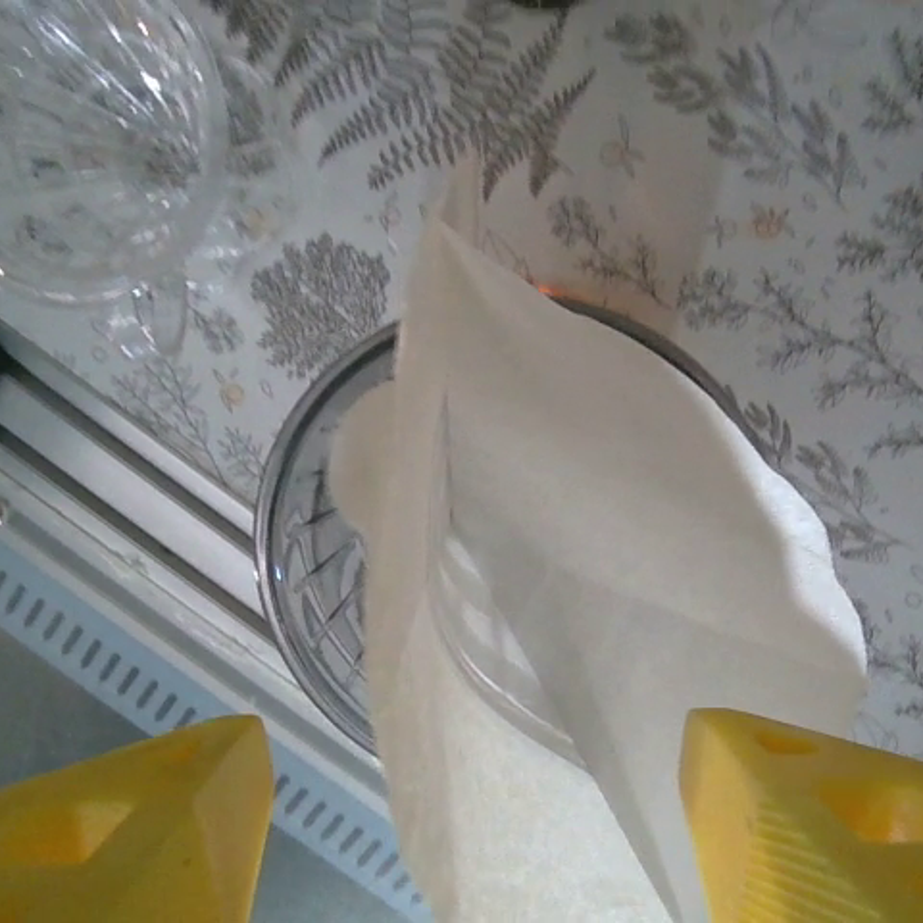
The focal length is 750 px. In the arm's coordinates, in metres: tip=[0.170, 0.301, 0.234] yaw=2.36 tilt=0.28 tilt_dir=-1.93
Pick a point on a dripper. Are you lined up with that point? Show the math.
Dripper: at (299, 558)
Going straight down, the gripper lands at: (532, 449)
Error right in the image: about -0.045 m
Error up in the image: about 0.003 m
Image right, in the arm's axes = (cos(yaw), sin(yaw)) = (cos(2.36), sin(2.36)) = (-0.710, 0.704)
Image up, in the arm's axes = (-sin(yaw), cos(yaw)) = (-0.704, -0.710)
Move = error right * image right + error up * image up = -0.045 * (-0.710, 0.704) + 0.003 * (-0.704, -0.710) = (0.030, -0.034) m
New position = tip + move = (0.170, 0.301) + (0.030, -0.034) = (0.200, 0.267) m
Length of the move = sqrt(0.030^2 + (-0.034)^2) = 0.045 m
Lined up (within 0.02 m)? 0.045 >= 0.02, so no
